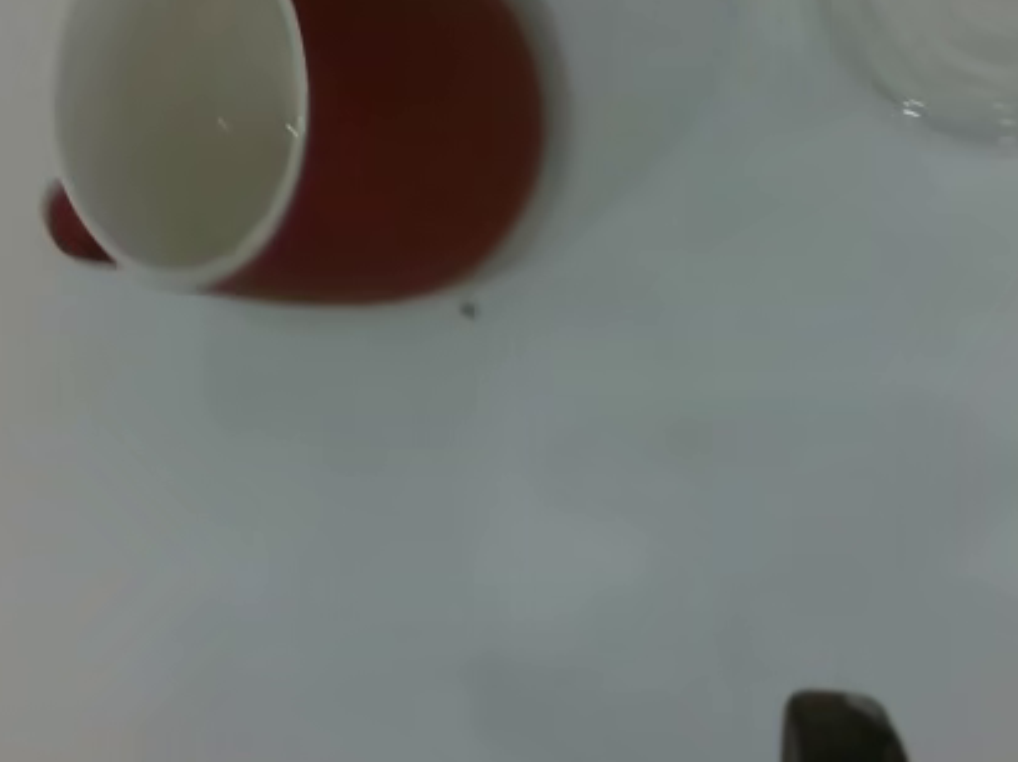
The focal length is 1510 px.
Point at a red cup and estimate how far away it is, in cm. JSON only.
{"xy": [301, 100], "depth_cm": 30.4}
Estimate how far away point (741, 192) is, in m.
0.35
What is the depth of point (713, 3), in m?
0.35
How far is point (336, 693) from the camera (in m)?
0.43
